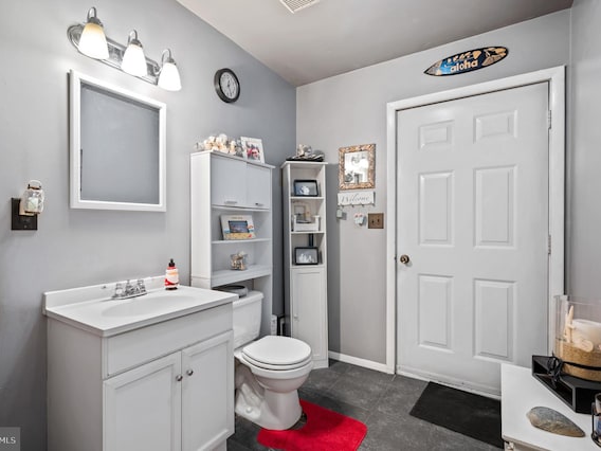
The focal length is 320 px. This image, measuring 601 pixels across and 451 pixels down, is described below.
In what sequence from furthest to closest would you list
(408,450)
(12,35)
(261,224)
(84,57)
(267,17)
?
1. (261,224)
2. (267,17)
3. (408,450)
4. (84,57)
5. (12,35)

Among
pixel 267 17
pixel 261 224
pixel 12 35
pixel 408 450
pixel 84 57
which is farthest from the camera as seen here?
pixel 261 224

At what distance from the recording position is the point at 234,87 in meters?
2.32

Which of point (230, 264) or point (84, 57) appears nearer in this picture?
point (84, 57)

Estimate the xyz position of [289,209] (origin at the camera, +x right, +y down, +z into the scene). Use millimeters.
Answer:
(-99, -138, 2668)

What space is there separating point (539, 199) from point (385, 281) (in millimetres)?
1176

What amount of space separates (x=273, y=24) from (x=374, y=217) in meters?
1.62

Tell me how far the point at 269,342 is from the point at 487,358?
1556 mm

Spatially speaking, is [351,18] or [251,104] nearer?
[351,18]

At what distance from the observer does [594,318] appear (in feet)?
3.94

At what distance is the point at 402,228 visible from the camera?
258 cm

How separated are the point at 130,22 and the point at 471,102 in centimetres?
224

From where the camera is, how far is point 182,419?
1.37 meters

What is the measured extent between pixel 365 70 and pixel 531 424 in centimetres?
259

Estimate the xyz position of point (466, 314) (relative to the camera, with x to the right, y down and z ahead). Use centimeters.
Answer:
(120, 65, 237)

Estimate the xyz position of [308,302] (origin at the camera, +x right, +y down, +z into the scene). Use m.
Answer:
(0.06, 0.65, 2.70)

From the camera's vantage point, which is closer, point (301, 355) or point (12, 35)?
point (12, 35)

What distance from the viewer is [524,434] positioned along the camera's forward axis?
936 mm

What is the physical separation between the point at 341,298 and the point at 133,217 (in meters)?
1.87

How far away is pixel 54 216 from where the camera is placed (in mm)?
1341

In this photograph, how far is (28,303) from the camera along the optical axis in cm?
126

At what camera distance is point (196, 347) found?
56.7 inches

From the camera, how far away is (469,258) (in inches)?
92.3
